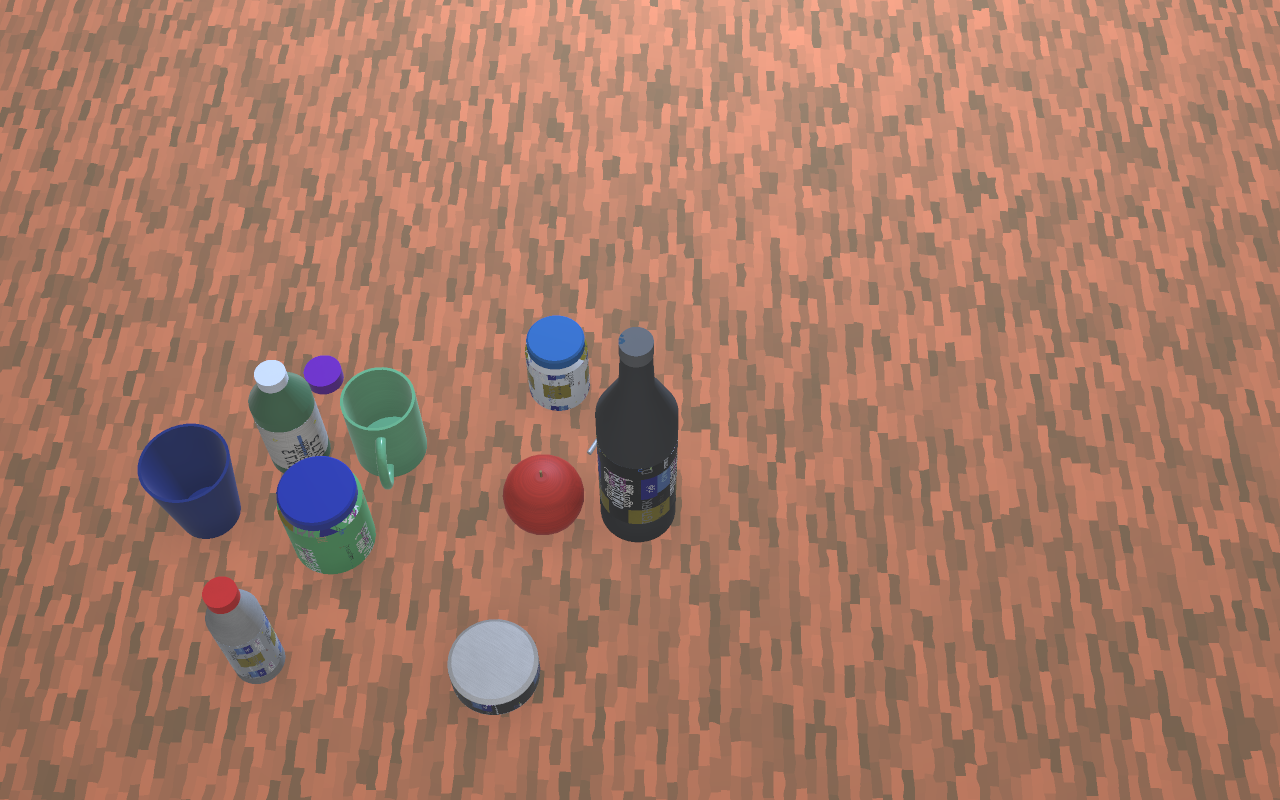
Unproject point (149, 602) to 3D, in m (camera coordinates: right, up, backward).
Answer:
(-0.480, -0.198, -1.432)

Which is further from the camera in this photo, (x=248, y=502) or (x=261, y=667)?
(x=248, y=502)

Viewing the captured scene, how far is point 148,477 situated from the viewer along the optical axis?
1410 millimetres

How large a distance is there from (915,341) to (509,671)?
0.576 m

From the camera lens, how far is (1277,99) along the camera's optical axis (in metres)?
1.778

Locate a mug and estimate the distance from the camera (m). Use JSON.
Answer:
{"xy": [382, 408], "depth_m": 1.523}

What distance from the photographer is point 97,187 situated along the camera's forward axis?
1712 mm

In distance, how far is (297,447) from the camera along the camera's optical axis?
4.788 ft

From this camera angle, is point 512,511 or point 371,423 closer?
point 512,511

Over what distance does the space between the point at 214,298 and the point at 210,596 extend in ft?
1.539

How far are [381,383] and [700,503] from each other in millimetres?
346

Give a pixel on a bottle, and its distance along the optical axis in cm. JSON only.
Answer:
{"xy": [637, 445], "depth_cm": 130.4}

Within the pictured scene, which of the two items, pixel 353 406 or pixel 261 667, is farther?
pixel 353 406

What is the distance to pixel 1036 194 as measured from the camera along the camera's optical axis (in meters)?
1.700

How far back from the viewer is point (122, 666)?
1.397m

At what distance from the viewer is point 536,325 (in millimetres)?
1490

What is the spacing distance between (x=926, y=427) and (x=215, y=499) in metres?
0.722

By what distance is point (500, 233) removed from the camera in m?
1.673

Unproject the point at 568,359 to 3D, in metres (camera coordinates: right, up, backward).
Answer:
(-0.072, 0.041, -1.469)
